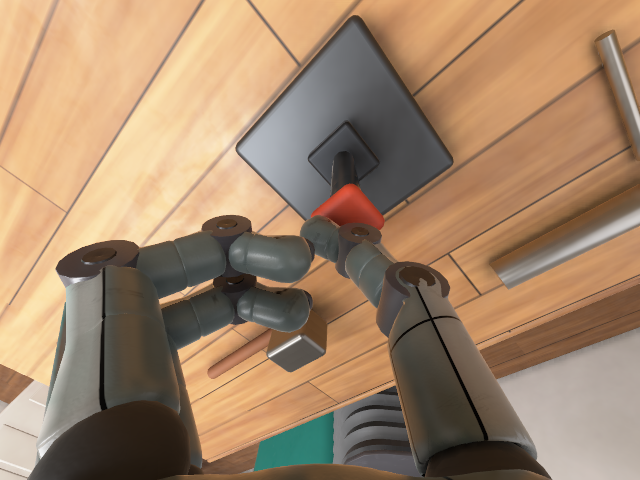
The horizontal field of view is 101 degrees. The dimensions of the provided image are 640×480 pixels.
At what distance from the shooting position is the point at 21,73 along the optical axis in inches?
10.33

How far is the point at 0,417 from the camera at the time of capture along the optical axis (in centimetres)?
160.1

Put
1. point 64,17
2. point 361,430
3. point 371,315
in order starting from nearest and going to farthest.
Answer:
1. point 64,17
2. point 371,315
3. point 361,430

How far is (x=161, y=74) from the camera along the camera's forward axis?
0.26 m

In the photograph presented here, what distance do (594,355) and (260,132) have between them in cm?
205.9

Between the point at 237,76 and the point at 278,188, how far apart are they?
0.11m

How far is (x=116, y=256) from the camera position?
0.226 feet

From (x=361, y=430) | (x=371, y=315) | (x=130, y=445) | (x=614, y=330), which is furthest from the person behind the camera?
(x=614, y=330)

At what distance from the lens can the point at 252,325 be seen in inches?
16.71

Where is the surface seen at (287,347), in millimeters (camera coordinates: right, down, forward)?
(-40, 133, 326)

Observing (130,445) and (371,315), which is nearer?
(130,445)

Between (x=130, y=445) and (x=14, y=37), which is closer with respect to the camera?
(x=130, y=445)

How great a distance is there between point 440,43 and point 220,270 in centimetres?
27.0

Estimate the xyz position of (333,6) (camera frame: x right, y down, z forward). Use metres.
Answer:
(0.011, -0.197, 0.223)

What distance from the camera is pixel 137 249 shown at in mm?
72

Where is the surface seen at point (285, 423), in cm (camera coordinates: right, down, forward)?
(-7.5, 39.8, 57.3)

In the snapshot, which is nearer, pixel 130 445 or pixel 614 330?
pixel 130 445

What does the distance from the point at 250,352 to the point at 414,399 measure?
41.8 centimetres

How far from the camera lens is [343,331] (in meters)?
0.42

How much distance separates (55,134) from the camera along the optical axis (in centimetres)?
29.0

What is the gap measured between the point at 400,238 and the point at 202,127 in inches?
10.14

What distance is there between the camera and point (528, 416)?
4.715ft

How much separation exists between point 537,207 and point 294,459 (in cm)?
175.1
